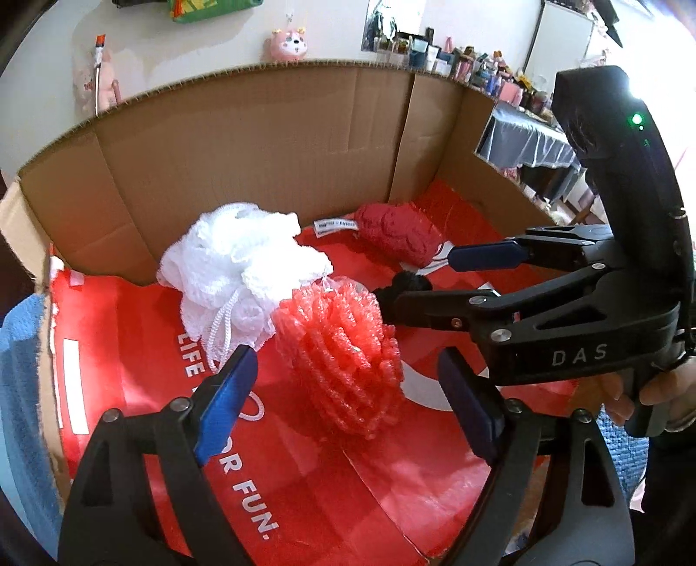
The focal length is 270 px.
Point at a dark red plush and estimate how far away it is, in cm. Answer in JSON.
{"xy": [399, 230], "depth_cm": 20.2}
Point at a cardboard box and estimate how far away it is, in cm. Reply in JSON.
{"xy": [315, 140], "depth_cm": 16.6}
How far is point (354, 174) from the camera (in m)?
0.21
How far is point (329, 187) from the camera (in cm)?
20.5
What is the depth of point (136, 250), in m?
0.15
